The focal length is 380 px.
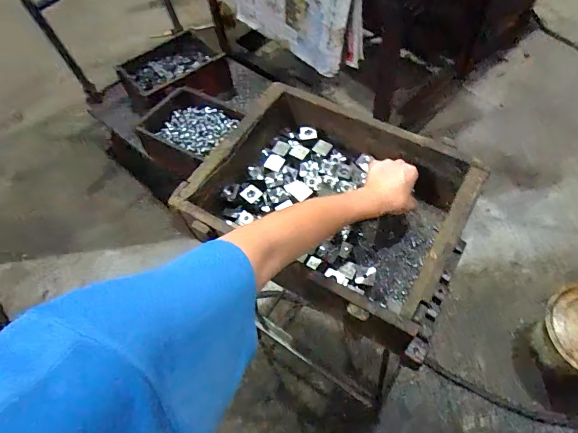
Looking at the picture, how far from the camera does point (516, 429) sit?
1093 millimetres

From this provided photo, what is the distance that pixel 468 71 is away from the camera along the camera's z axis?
1.842 meters

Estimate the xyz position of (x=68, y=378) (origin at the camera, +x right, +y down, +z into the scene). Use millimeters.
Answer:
(-108, 80, 198)

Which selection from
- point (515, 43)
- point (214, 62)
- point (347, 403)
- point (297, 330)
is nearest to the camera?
point (347, 403)

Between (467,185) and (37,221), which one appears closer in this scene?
(467,185)

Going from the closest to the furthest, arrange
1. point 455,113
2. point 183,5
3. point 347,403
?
point 347,403 → point 455,113 → point 183,5

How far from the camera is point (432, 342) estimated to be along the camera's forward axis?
1.210 metres

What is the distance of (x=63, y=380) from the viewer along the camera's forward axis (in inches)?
7.71

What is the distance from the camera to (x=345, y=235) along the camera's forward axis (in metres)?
0.617

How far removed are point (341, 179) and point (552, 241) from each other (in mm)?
1223

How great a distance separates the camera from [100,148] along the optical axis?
191.7cm

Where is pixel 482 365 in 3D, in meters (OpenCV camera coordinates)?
(0.618, 0.478, 1.186)

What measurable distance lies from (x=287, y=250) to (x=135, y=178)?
168.3 cm

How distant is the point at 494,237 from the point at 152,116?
1.310m

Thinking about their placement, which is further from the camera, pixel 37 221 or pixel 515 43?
pixel 515 43

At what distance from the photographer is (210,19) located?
2234mm

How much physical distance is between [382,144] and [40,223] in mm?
1825

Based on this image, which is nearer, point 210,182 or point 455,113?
point 210,182

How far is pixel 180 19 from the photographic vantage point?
248.1 cm

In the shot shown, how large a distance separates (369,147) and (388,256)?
188mm

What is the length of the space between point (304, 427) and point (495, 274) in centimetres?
83.1

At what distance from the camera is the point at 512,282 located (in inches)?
51.31

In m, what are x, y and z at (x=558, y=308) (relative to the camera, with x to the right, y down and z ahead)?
(0.755, 0.257, 1.023)
